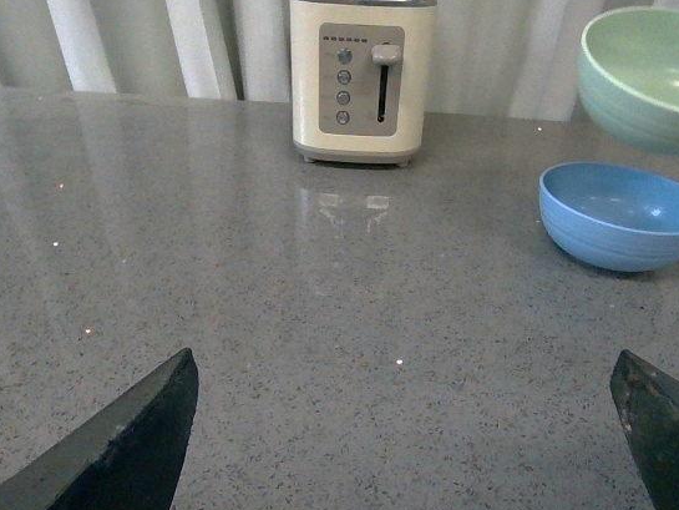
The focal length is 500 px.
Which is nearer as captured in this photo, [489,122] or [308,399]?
[308,399]

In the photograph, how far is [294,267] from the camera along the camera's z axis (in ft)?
1.305

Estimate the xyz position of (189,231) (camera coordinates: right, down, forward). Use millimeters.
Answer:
(-132, -21, 445)

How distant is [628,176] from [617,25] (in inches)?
5.29

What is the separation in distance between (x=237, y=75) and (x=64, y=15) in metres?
0.261

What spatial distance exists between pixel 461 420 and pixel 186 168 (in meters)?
0.426

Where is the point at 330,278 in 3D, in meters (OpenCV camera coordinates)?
(-0.007, 0.018, 0.387)

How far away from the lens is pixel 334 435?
10.31 inches

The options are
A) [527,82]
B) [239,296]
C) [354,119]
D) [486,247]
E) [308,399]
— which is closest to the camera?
[308,399]

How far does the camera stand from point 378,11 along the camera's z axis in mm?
476

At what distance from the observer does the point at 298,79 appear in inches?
20.78

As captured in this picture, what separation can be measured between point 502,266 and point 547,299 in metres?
0.050

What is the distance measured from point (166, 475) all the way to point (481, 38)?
76.5cm

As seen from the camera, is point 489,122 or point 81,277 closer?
point 81,277

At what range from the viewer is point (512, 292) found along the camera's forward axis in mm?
376

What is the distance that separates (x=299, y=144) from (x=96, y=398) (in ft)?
1.204

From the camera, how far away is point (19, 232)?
435mm

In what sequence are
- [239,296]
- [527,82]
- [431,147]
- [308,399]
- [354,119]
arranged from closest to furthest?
[308,399]
[239,296]
[354,119]
[431,147]
[527,82]

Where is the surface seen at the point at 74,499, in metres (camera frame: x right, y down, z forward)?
(-0.034, 0.031, 0.064)

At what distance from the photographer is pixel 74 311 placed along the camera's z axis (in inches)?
13.59

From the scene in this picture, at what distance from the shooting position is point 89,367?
30.0cm

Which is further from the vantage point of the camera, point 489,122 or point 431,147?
point 489,122

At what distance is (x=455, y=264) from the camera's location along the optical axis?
407mm
